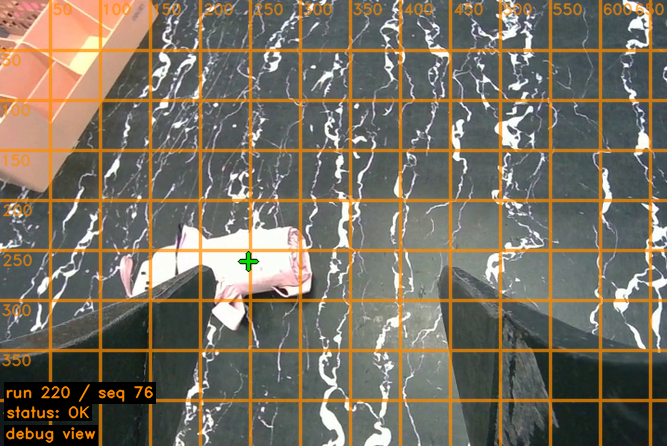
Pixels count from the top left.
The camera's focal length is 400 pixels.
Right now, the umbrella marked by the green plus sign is 0.234 m from the gripper tips.
